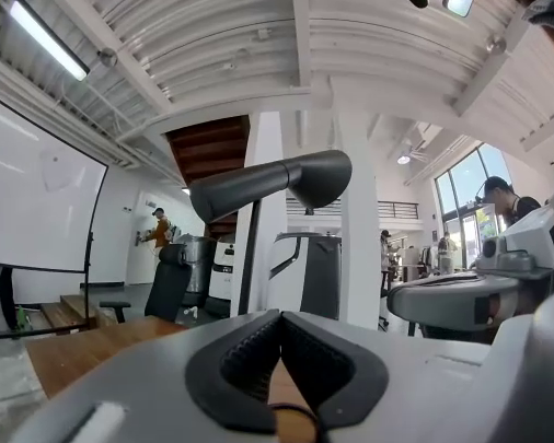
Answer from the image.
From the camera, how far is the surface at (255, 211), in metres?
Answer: 0.204m
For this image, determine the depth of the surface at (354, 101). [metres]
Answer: 1.331m
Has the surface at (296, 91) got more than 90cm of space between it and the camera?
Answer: Yes
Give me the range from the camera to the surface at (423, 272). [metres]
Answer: 5.462m
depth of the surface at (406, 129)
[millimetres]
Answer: 4882mm
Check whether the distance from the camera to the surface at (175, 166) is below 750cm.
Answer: Yes
